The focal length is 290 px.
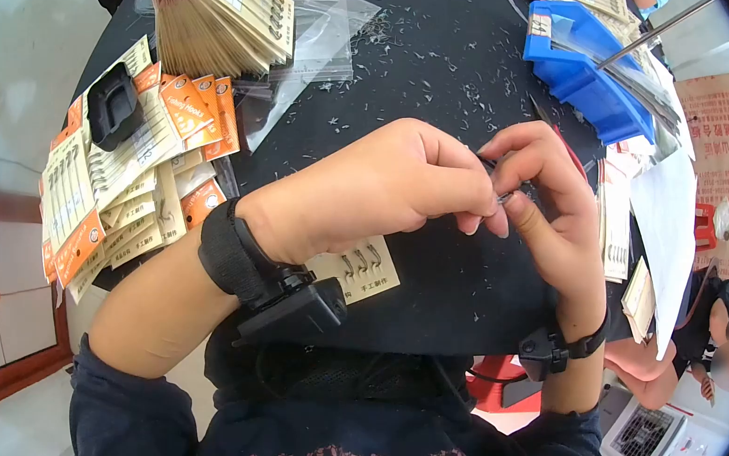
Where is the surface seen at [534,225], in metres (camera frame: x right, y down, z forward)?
(0.109, -0.002, 0.162)

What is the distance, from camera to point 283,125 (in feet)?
0.71

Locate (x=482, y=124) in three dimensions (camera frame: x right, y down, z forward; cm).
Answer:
(11.1, -9.6, 24.2)

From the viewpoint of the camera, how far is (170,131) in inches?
6.84

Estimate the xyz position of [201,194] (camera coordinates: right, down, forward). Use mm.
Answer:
(-132, -28, 207)

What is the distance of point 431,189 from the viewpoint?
131mm

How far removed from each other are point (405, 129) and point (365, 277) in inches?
4.66

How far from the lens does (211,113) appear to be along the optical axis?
0.602 ft

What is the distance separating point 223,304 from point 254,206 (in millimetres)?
67

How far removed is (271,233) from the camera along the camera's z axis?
0.14m

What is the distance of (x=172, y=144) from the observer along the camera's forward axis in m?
0.17

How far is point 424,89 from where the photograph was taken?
23.5 cm

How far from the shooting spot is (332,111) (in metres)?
0.22

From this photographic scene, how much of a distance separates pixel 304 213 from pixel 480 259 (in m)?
0.17

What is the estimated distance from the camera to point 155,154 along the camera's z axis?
168mm
